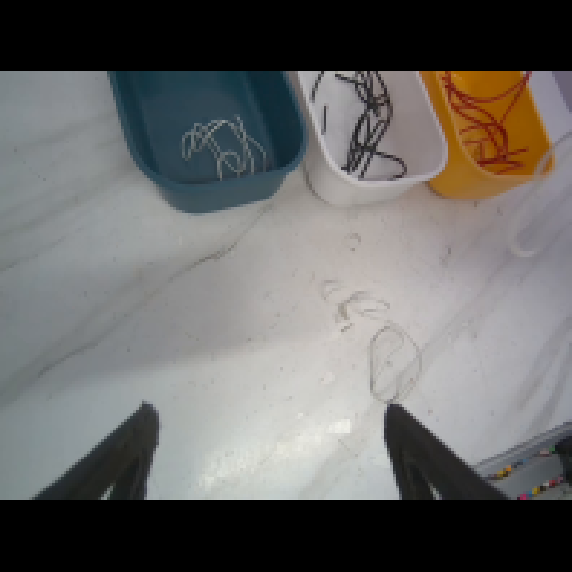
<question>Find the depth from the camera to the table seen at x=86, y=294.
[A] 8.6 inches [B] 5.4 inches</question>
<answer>A</answer>
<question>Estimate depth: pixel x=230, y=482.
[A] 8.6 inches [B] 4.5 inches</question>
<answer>A</answer>
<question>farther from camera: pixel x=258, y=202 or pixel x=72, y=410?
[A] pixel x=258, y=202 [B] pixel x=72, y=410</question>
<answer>A</answer>
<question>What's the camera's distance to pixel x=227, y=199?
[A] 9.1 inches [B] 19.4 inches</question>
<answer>A</answer>
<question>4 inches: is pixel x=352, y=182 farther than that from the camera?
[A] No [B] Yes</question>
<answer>B</answer>
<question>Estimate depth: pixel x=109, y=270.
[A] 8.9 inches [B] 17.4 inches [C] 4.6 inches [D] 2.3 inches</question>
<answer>A</answer>
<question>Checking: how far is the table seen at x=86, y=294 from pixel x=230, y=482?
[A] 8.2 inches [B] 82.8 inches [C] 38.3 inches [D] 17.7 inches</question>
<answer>A</answer>
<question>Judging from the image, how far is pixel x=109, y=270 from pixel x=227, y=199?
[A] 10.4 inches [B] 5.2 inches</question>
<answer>B</answer>
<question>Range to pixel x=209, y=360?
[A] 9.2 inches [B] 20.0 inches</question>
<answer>A</answer>
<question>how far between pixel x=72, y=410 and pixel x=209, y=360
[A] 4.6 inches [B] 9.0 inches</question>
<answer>A</answer>
